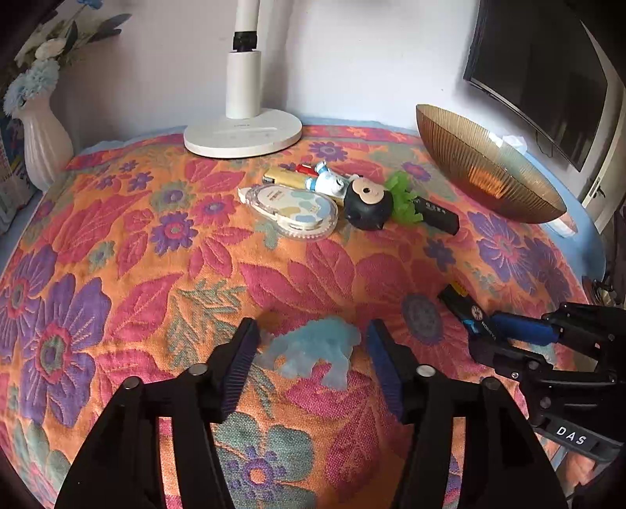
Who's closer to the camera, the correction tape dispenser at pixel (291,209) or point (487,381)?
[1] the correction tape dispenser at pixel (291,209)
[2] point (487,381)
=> [2] point (487,381)
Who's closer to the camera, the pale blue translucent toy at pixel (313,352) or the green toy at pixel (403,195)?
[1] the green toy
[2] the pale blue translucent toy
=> [2] the pale blue translucent toy
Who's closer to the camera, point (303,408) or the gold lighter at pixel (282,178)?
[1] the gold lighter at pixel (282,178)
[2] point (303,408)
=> [2] point (303,408)
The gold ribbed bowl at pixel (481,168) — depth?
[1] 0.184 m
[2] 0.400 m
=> [1] 0.184 m
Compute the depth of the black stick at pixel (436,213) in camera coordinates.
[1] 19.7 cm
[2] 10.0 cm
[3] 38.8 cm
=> [1] 19.7 cm
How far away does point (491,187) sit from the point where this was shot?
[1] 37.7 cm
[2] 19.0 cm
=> [2] 19.0 cm
